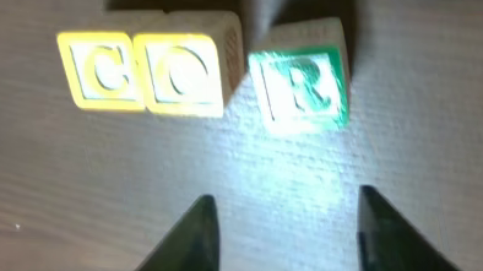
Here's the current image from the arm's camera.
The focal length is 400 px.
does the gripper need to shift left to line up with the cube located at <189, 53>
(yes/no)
yes
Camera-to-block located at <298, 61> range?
124mm
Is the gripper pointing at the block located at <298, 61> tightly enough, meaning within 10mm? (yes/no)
no
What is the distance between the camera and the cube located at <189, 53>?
134mm
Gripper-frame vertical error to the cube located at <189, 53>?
23mm up
